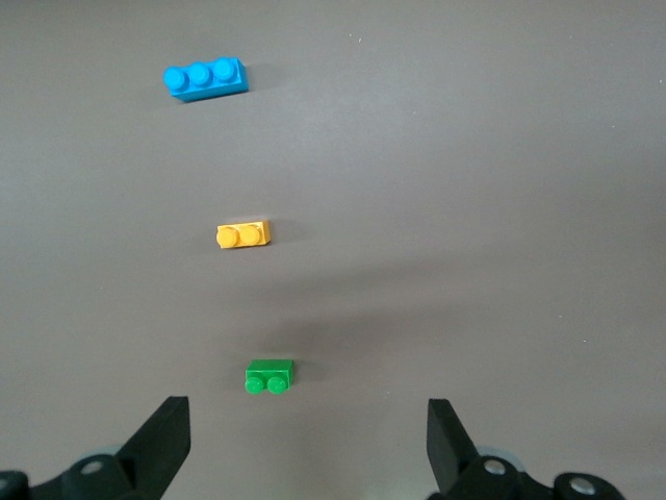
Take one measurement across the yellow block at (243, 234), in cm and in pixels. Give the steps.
True span ≈ 7.2 cm
Edge pixels: (216, 238), (270, 232)
Apparent span = sqrt((270 - 216)^2 + (238 - 232)^2) = 54 px
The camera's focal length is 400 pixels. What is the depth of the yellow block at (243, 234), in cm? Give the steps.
Distance = focal length * true span / apparent span = 400 * 7.2 / 54 = 53.3 cm
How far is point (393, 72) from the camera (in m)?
0.536
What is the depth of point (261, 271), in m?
0.590
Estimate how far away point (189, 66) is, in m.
0.503
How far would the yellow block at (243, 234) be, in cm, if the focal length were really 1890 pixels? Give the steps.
Distance = focal length * true span / apparent span = 1890 * 7.2 / 54 = 252.0 cm
